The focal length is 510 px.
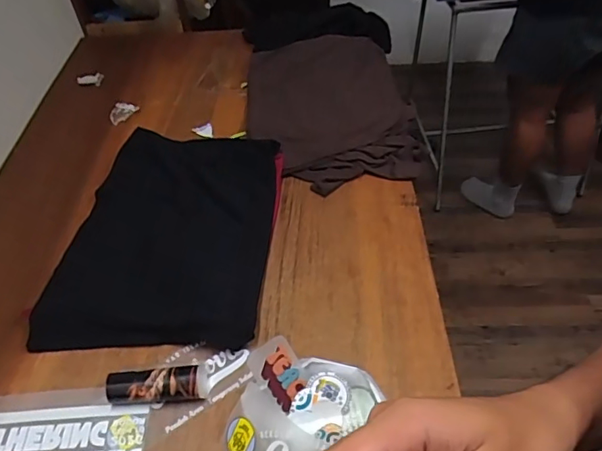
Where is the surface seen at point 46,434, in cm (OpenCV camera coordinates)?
(-35.9, 29.5, 71.7)

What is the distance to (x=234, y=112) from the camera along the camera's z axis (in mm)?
1234

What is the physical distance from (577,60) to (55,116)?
1.475m

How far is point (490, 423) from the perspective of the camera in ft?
0.709

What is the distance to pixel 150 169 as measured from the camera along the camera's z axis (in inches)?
39.45

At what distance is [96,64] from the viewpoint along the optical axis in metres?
1.481

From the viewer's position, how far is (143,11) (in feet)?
4.833

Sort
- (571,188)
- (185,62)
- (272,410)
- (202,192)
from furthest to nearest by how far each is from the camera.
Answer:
(571,188), (185,62), (202,192), (272,410)

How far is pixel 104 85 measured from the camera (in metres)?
1.323

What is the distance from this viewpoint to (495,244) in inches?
77.08

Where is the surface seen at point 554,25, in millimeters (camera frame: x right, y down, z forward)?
(702, -552, 1414)

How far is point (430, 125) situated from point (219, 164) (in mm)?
1460

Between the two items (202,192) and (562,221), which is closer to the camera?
(202,192)

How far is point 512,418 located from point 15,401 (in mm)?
757

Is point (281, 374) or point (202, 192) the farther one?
point (202, 192)

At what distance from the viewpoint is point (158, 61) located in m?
1.495

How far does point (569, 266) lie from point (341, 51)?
3.966 ft

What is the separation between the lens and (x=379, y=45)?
1.368 metres

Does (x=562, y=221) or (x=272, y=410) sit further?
(x=562, y=221)

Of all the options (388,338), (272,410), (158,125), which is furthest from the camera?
(158,125)

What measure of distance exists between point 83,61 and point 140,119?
1.327 feet

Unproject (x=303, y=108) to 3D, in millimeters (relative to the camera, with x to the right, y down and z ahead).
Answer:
(6, -287, 1248)

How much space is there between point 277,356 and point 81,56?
3.923 feet
